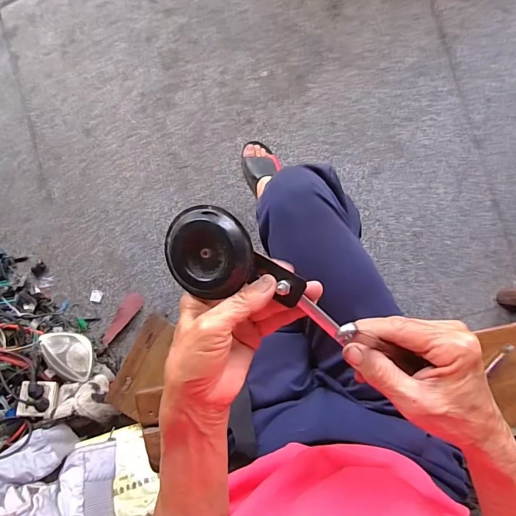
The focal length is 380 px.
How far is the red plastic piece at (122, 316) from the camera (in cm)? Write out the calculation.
Opposite edges: (138, 294), (104, 345)
True size ~ 17.0 cm
Size in pixels = sqrt((138 - 104)**2 + (345 - 294)**2) = 61 px
Distance from the camera = focal length * true size / size in pixels = 380 * 17.0 / 61 = 105.9 cm
